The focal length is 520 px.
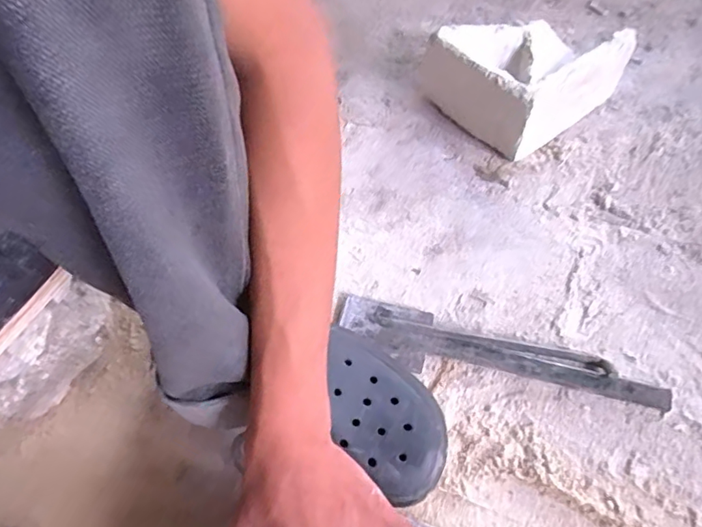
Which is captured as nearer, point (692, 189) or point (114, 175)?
point (114, 175)

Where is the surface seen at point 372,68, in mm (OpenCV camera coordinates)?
(33, -295, 790)

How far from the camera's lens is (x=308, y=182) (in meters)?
0.294

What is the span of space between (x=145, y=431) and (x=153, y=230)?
359mm

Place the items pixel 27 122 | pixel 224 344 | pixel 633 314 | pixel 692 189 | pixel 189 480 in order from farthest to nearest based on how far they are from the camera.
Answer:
1. pixel 692 189
2. pixel 633 314
3. pixel 189 480
4. pixel 224 344
5. pixel 27 122

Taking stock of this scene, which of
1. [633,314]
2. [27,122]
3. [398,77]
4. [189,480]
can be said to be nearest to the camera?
[27,122]

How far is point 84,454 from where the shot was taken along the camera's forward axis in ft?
1.630

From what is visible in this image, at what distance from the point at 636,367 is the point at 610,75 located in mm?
387

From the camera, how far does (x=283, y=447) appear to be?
320mm

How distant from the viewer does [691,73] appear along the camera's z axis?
29.93 inches

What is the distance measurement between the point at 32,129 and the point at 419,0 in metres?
0.838

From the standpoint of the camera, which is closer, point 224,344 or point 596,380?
point 224,344

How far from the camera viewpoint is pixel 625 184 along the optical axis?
65.5cm

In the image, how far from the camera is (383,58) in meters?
0.797

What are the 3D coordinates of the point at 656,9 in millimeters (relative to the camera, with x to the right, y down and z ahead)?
(493, -410, 849)

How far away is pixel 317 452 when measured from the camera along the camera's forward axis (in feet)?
1.087

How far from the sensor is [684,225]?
0.617 metres

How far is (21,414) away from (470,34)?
0.657 meters

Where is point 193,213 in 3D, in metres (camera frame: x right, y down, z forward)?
(-0.073, -0.023, 0.241)

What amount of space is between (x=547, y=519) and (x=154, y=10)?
19.38 inches

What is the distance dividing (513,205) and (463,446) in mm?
294

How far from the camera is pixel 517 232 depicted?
0.612m
